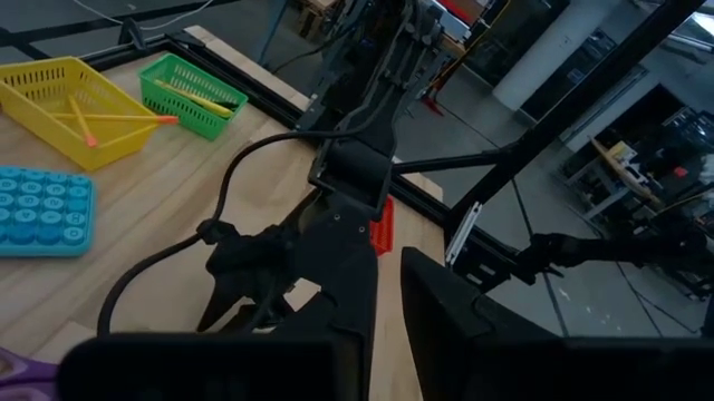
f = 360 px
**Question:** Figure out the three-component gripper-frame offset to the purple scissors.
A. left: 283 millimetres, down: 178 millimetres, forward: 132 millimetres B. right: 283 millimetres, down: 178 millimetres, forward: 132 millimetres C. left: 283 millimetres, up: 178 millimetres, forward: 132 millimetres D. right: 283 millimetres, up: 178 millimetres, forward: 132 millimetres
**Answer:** A

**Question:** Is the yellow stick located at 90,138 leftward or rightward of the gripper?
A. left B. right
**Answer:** A

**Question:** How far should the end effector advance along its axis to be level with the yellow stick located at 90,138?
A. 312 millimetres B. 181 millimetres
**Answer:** A

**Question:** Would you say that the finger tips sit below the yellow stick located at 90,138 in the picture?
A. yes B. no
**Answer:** A

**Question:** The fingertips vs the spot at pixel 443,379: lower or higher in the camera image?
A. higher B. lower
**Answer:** A

